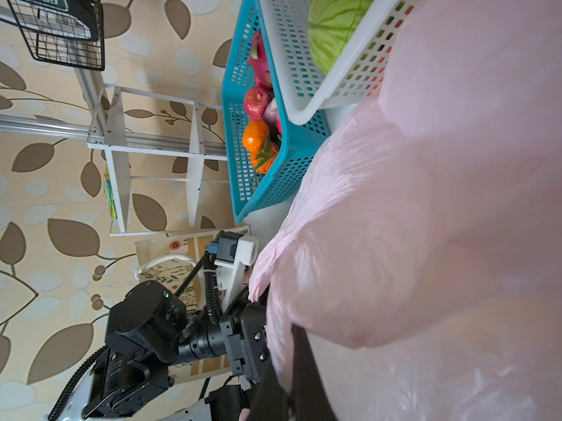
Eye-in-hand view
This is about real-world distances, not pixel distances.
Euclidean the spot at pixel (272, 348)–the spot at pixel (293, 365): 1 cm.
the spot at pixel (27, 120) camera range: 74 cm.
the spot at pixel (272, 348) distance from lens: 8 cm.
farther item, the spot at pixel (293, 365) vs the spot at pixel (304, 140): The spot at pixel (304, 140).
